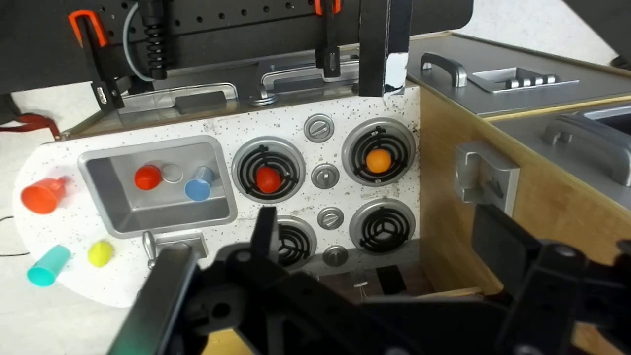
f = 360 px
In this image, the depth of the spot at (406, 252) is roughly 0.746 metres.
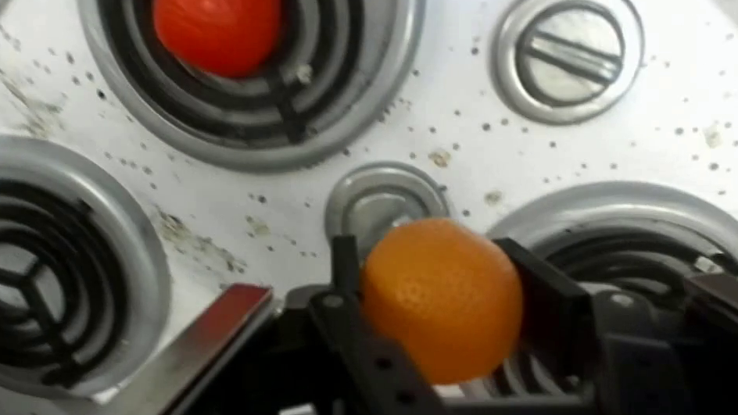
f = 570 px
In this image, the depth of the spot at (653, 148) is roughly 0.241 metres.
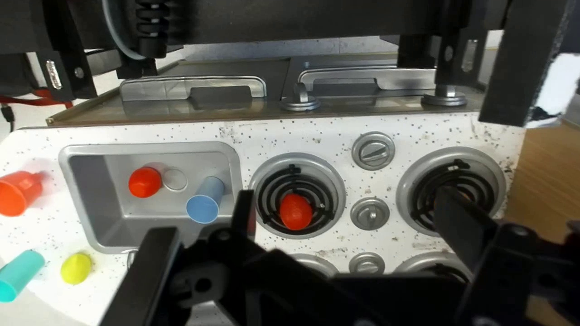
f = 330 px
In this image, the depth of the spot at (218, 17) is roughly 0.241 metres.
